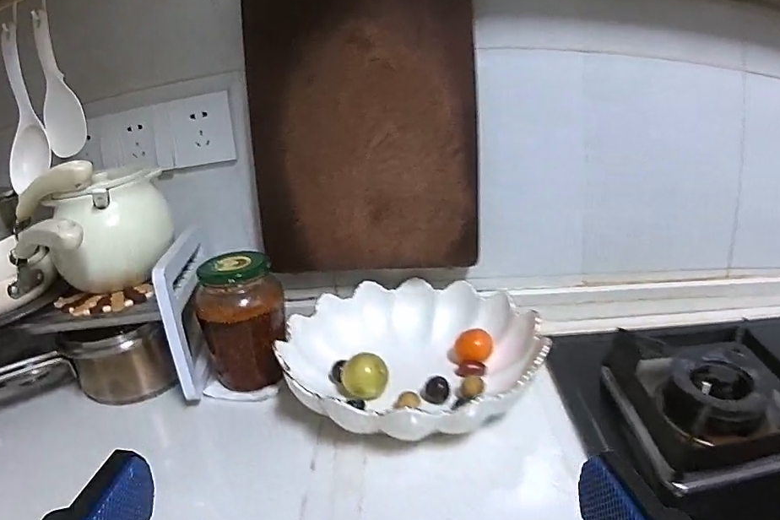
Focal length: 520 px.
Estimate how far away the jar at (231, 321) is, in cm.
57.5
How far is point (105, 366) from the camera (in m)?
0.545
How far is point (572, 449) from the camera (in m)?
0.448
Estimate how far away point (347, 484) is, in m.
0.439
